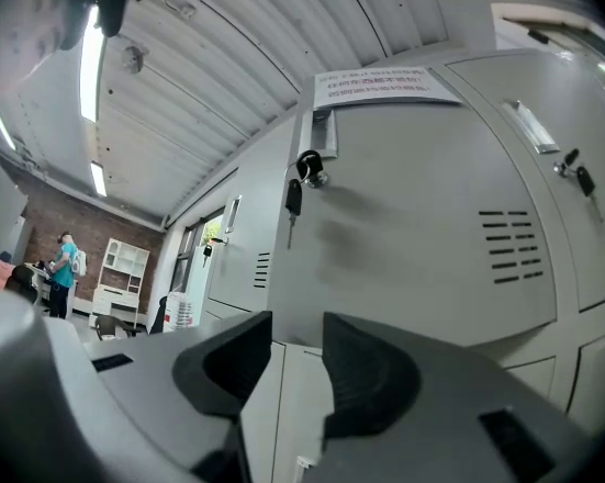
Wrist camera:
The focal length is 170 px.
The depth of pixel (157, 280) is 302 cm.
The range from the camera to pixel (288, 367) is 19 cm.
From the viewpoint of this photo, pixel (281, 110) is 122 cm away.
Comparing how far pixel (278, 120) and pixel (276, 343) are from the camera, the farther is pixel (278, 120).
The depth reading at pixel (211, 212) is 257 cm.
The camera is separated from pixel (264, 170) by 39 cm.
